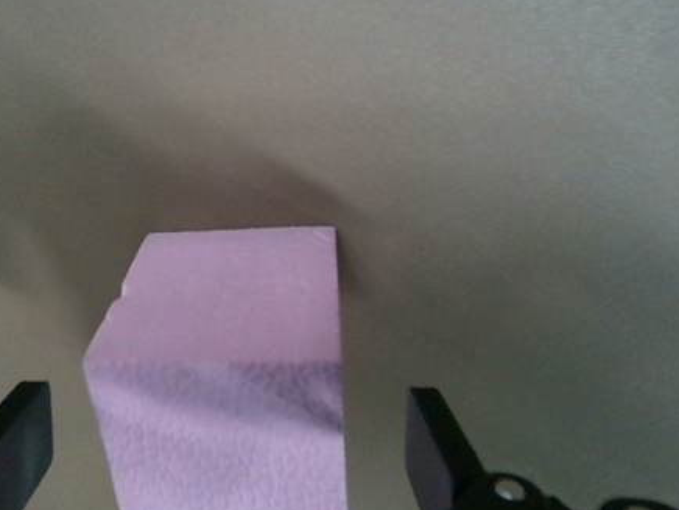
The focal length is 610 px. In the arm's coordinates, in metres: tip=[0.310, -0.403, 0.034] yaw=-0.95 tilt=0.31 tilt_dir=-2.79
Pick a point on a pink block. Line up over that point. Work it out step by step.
Pink block: pixel (212, 365)
Spot straight below the gripper: (230, 417)
Offset right in the image ~ 0.000 m
Offset up in the image ~ 0.033 m
Image right, in the arm's axes = (cos(yaw), sin(yaw)) = (cos(-0.95), sin(-0.95)) = (0.582, -0.813)
Image up, in the arm's axes = (-sin(yaw), cos(yaw)) = (0.813, 0.582)
Move = offset right * image right + offset up * image up = 0.000 * (0.582, -0.813) + 0.033 * (0.813, 0.582) = (0.027, 0.019) m
Goal = tip + move = (0.310, -0.403) + (0.027, 0.019) = (0.337, -0.384) m
Length of the move = sqrt(0.027**2 + 0.019**2) = 0.033 m
Already lined up (within 0.02 m)? 0.033 >= 0.02, so no
